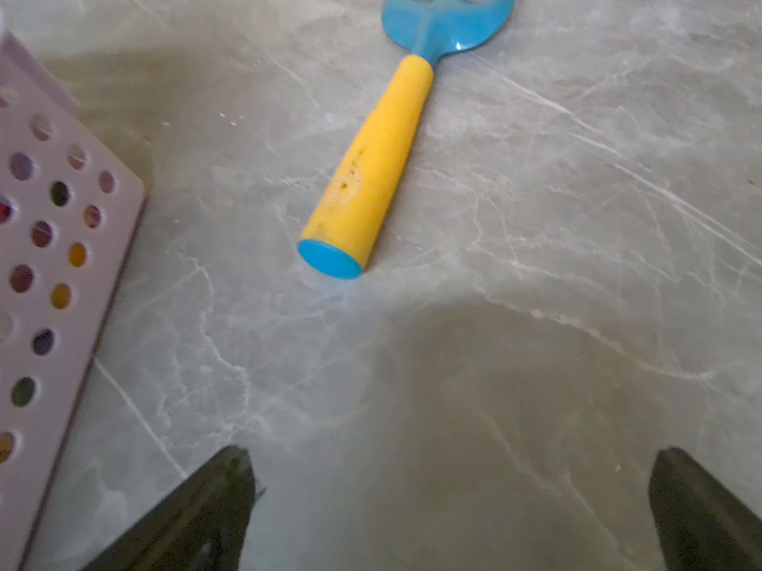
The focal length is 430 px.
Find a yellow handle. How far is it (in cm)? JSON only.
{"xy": [348, 217], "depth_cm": 15.9}
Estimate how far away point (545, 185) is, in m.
0.18
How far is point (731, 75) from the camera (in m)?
0.21
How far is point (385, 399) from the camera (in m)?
0.15
